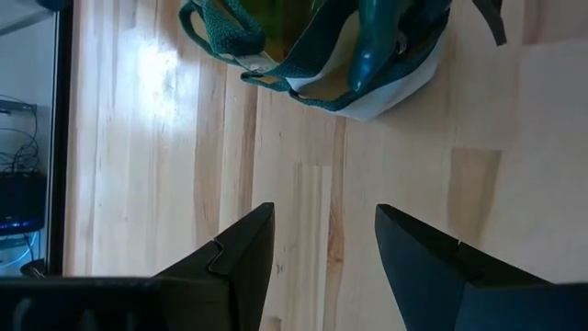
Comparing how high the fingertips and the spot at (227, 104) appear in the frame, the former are lower.
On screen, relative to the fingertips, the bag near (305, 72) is higher.
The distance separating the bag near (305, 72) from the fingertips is 7 cm.
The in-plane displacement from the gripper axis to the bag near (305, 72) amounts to 1 cm to the left and 5 cm up.
